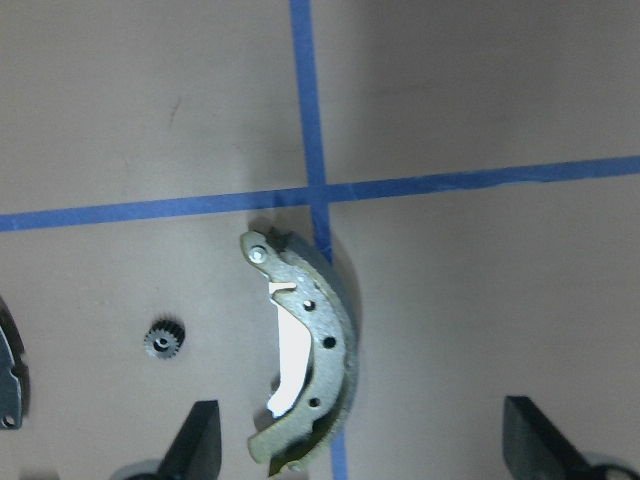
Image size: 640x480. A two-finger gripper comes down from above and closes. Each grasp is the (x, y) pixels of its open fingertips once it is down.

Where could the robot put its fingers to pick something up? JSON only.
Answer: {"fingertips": [[133, 320], [196, 354]]}

